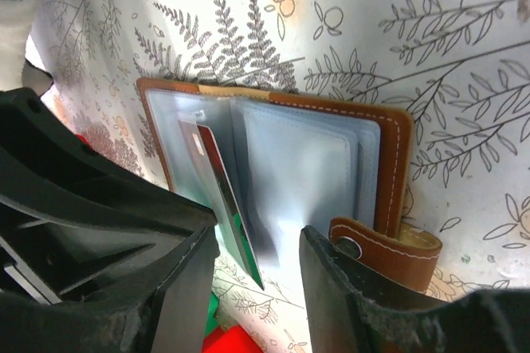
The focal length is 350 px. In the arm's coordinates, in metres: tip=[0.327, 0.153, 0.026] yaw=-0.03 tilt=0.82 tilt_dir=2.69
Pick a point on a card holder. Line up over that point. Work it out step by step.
Card holder: pixel (292, 155)
Spot straight below the gripper: (285, 214)
Error right in the picture ≈ 0.002 m
Error up in the picture ≈ 0.032 m
Picture right, in the arm's axes = (cos(yaw), sin(yaw)) = (cos(-0.03), sin(-0.03)) = (1.000, -0.030)
Picture up, in the arm's axes = (-sin(yaw), cos(yaw)) = (0.030, 1.000)
Move = error right × picture right + error up × picture up = 0.002 × (1.000, -0.030) + 0.032 × (0.030, 1.000) = (0.003, 0.032) m
Goal = tip + move = (0.327, 0.153) + (0.003, 0.032) = (0.330, 0.185) m
Length of the move = √(0.003² + 0.032²) = 0.032 m
Already lined up (within 0.02 m)? 0.032 ≥ 0.02, so no
